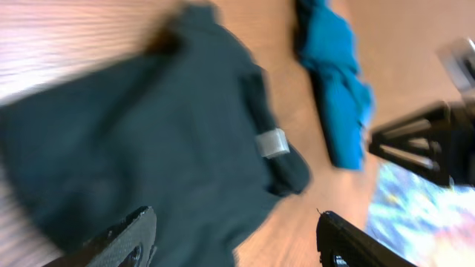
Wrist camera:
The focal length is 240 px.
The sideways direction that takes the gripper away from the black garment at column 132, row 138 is right.
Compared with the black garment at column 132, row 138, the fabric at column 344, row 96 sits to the right in the photo.
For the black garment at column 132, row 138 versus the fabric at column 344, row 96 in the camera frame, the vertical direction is down.
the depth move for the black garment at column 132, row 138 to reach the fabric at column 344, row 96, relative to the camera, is farther
